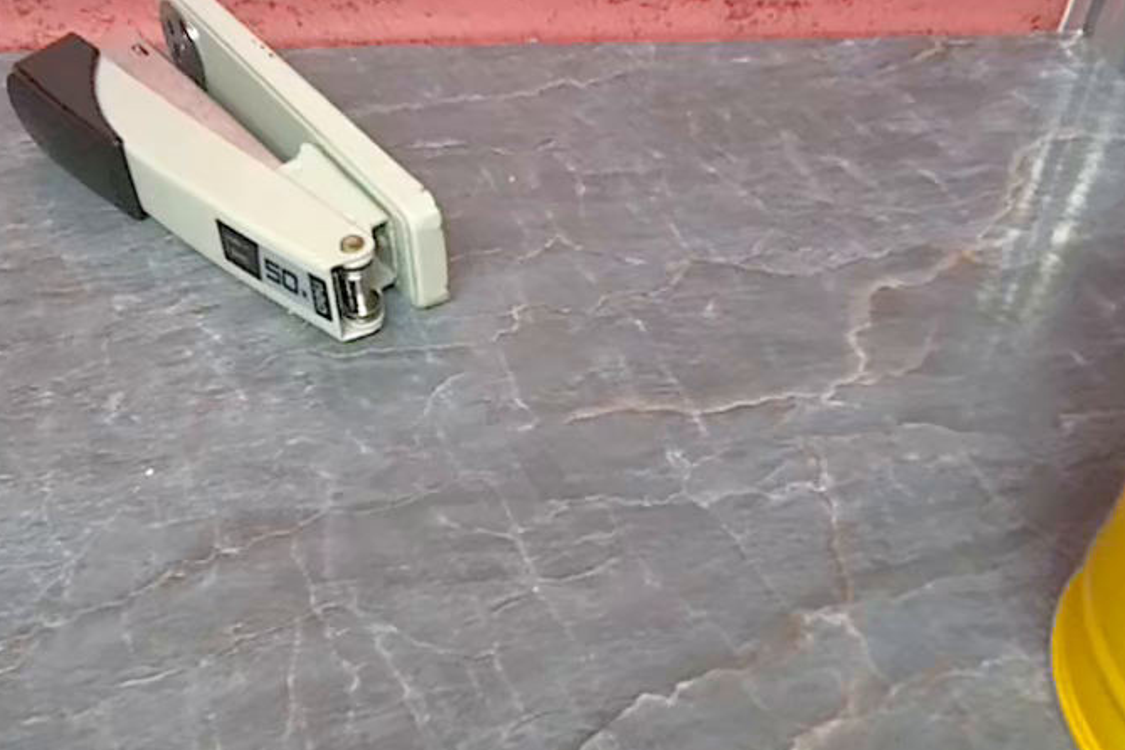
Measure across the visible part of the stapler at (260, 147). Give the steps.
True span ≈ 5.2 cm
Edges: (179, 237), (313, 89)
Span in pixels = sqrt((313 - 179)^2 + (237 - 89)^2) = 200 px
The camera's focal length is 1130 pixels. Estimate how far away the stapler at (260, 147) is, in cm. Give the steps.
Depth = focal length * true span / span in pixels = 1130 * 5.2 / 200 = 29.4 cm
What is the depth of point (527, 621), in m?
0.236
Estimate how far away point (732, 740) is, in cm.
21.8
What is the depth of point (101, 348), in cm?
28.9
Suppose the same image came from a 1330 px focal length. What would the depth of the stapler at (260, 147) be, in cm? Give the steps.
Depth = focal length * true span / span in pixels = 1330 * 5.2 / 200 = 34.6 cm
